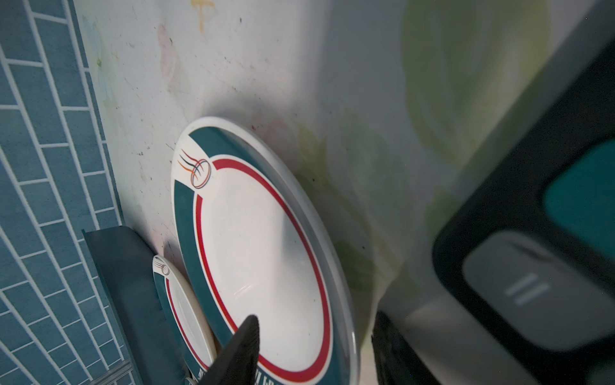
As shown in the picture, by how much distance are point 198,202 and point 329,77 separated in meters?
0.136

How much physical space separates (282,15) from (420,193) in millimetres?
87

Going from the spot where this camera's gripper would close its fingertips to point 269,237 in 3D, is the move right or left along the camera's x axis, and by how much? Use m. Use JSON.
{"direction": "left", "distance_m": 0.023}

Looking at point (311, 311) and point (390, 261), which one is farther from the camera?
point (311, 311)

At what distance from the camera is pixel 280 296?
13.3 cm

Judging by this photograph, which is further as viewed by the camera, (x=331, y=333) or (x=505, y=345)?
(x=331, y=333)

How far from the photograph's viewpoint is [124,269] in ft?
1.060

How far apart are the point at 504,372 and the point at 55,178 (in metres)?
0.673

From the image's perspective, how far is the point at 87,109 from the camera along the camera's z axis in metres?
0.411

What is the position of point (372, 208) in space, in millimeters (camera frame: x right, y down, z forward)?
(23, 3, 84)

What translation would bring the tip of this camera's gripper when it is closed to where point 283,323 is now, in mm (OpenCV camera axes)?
(-17, 22, 43)

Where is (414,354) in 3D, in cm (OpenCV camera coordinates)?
(3.3, 4.7, 7.1)

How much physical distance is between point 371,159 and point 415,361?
6.3 cm

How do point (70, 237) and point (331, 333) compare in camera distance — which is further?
point (70, 237)

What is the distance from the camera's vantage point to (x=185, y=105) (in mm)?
168

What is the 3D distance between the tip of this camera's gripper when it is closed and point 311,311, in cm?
2.2

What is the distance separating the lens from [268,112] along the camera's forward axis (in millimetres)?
109

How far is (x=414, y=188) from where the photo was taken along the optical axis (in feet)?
0.237

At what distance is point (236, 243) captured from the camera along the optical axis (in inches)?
6.01

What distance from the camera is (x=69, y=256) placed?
502mm

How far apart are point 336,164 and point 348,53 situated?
37 millimetres

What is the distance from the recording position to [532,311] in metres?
0.047

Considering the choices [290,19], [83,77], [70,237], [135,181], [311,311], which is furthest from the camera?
[70,237]

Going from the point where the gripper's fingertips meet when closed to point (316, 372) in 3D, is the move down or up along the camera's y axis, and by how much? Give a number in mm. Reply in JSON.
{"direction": "down", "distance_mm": 38}

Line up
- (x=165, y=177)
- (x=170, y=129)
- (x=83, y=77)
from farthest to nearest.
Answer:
(x=83, y=77), (x=165, y=177), (x=170, y=129)

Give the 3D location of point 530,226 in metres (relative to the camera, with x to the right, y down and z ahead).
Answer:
(0.046, 0.005, 0.045)

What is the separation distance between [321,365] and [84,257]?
698 mm
